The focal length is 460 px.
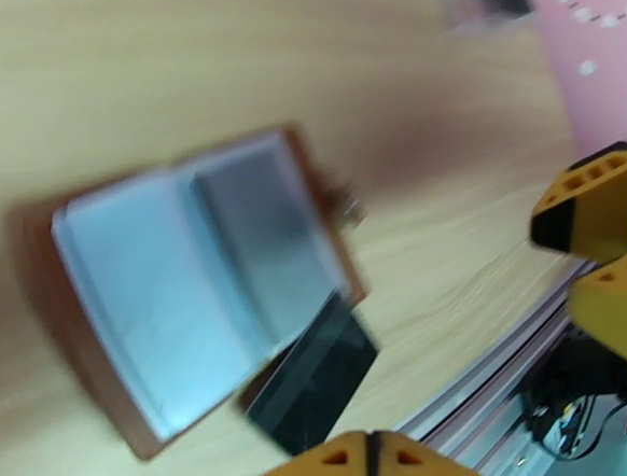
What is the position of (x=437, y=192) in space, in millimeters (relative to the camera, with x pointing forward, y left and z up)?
(323, -91, 33)

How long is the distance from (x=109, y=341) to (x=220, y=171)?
0.092 metres

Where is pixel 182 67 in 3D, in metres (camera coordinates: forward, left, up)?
(0.211, 0.068, 0.085)

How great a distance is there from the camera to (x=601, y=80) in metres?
0.566

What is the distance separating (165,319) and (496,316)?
27.0 centimetres

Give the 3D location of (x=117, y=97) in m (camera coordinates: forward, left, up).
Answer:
(0.188, 0.092, 0.063)

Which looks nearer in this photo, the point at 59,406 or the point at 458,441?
the point at 59,406

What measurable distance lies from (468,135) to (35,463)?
382 mm

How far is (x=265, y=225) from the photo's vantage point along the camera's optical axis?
0.706ft

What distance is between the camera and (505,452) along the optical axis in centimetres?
32.4

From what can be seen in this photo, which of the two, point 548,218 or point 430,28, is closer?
point 548,218

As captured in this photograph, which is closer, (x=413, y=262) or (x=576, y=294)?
(x=576, y=294)

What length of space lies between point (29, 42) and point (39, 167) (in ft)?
0.202

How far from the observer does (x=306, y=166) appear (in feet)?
0.802

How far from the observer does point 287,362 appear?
0.692 feet

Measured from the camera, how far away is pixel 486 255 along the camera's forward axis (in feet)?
1.149

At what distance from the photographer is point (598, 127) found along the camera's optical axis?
0.590 metres

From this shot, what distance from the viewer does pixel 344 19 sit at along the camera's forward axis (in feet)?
0.957

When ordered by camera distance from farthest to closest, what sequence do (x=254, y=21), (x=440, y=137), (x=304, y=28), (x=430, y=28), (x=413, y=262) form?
(x=430, y=28) > (x=440, y=137) > (x=413, y=262) > (x=304, y=28) > (x=254, y=21)

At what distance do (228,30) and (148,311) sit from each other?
0.157 m

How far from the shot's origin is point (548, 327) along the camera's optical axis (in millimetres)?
404

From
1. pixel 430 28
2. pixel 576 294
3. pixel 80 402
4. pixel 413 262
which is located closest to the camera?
pixel 576 294

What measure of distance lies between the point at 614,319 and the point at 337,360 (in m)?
0.146
